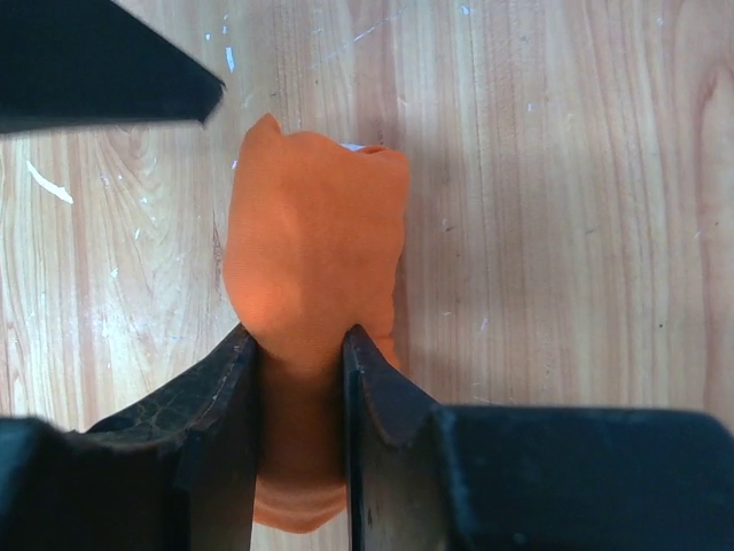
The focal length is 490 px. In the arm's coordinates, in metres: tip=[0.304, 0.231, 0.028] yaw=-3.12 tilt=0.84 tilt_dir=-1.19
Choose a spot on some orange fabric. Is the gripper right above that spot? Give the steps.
Orange fabric: pixel (320, 194)
Where the gripper would land: (333, 317)
Gap right in the image ≈ 0.015 m, after correcting for the viewing angle (in raw pixels, the point is left of the landing spot)
Gap up in the image ≈ 0.040 m
Image right, in the arm's axes = (cos(yaw), sin(yaw)) = (cos(-3.12), sin(-3.12)) = (-1.000, -0.022)
Image up, in the arm's axes = (-sin(yaw), cos(yaw)) = (0.022, -1.000)
Move = gap right · image right + gap up · image up = 0.015 · (-1.000, -0.022) + 0.040 · (0.022, -1.000) = (-0.014, -0.040) m
Target = tip + move = (0.304, 0.231) + (-0.014, -0.040) = (0.290, 0.191) m
Length of the move = √((-0.014)² + (-0.040)²) = 0.042 m
Lined up (within 0.02 m)? 0.042 ≥ 0.02, so no
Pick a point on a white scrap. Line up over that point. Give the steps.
White scrap: pixel (44, 183)
Where the gripper would land: (333, 317)
Gap right in the image ≈ -0.143 m
Gap up in the image ≈ 0.052 m
Image right, in the arm's axes = (cos(yaw), sin(yaw)) = (cos(-3.12), sin(-3.12)) = (-1.000, -0.022)
Image up, in the arm's axes = (-sin(yaw), cos(yaw)) = (0.022, -1.000)
Move = gap right · image right + gap up · image up = -0.143 · (-1.000, -0.022) + 0.052 · (0.022, -1.000) = (0.144, -0.049) m
Target = tip + move = (0.304, 0.231) + (0.144, -0.049) = (0.448, 0.182) m
Length of the move = √(0.144² + (-0.049)²) = 0.152 m
Lined up to begin with (within 0.02 m)? 0.152 ≥ 0.02, so no
